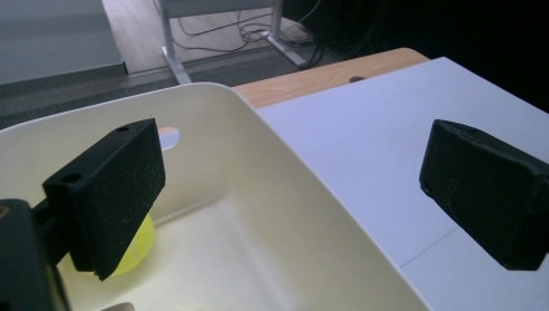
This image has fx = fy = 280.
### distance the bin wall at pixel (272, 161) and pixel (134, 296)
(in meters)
0.175 m

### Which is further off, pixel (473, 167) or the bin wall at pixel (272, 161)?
The bin wall at pixel (272, 161)

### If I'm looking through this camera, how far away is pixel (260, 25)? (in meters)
2.311 m

